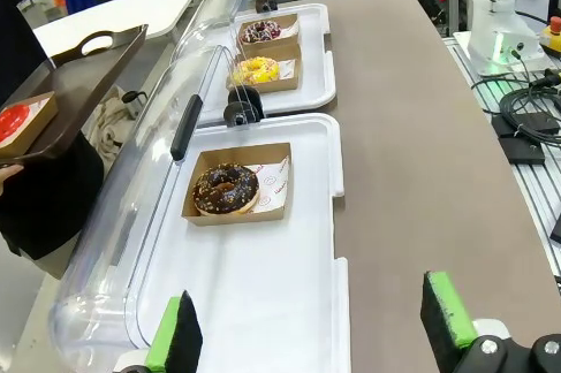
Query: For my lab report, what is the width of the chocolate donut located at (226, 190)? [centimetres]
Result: roughly 9.1 cm
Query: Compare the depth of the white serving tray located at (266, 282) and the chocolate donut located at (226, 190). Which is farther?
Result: The chocolate donut.
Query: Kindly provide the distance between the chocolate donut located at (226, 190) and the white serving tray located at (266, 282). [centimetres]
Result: The distance is about 14.8 cm.
